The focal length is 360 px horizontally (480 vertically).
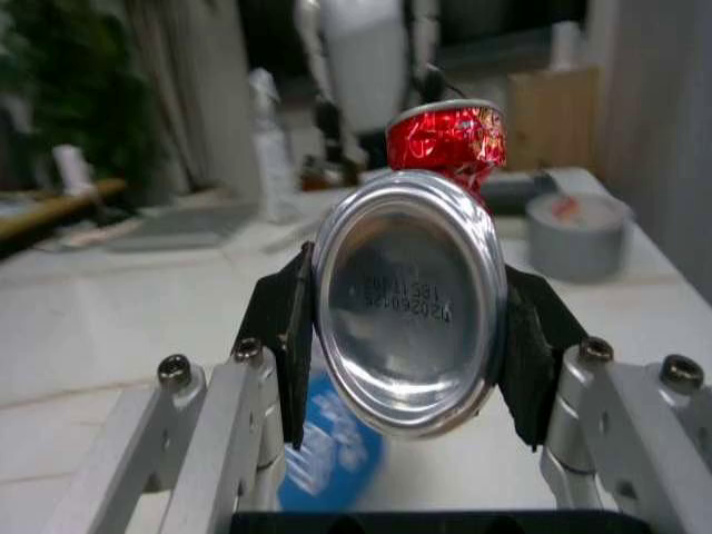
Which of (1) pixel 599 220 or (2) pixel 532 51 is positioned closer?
(1) pixel 599 220

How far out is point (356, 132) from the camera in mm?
910

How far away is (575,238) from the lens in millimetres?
403

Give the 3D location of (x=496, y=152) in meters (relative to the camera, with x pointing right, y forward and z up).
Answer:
(0.055, 0.138, 0.033)

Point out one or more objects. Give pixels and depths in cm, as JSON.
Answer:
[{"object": "can", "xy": [414, 310], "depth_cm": 11.6}]

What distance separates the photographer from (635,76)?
4.860ft

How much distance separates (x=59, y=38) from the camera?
2274 millimetres

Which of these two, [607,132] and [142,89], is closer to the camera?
[607,132]

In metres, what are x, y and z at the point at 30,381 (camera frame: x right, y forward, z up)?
(-0.428, 0.468, -0.114)

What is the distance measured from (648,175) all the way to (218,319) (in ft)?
5.361

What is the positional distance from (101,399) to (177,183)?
115.16 inches

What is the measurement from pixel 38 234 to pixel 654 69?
2469mm

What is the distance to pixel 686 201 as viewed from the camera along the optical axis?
3.768 ft

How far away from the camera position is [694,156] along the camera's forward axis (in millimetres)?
1114

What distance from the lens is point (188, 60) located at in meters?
2.547

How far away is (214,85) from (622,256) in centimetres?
279.8

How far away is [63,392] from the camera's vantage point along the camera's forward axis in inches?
17.06

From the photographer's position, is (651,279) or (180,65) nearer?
(651,279)
